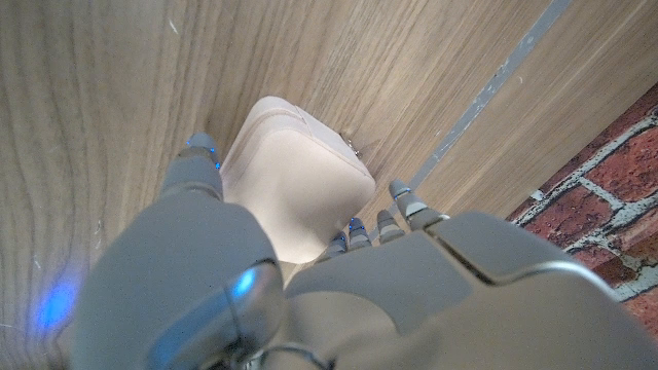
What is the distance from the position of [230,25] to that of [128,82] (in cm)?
6.4

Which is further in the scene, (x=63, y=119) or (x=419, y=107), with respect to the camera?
(x=419, y=107)

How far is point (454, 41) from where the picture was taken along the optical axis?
175 millimetres

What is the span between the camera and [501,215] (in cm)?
39.0

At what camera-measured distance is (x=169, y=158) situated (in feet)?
0.51

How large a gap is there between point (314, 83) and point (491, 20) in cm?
14.5

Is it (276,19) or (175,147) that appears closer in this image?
(276,19)

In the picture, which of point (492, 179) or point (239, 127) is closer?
point (239, 127)

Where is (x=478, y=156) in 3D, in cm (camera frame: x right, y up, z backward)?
(18.3, 3.8, -27.1)

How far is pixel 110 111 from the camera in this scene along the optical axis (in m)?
0.13

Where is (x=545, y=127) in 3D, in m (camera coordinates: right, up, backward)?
(0.272, 0.071, -0.281)

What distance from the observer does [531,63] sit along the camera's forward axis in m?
0.21

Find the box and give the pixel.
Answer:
(298,185)

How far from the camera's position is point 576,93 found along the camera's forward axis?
0.26 meters

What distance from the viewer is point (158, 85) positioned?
0.430 ft

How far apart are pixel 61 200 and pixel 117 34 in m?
0.11

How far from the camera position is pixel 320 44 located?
14.6 centimetres

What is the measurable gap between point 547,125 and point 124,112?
41.7 centimetres
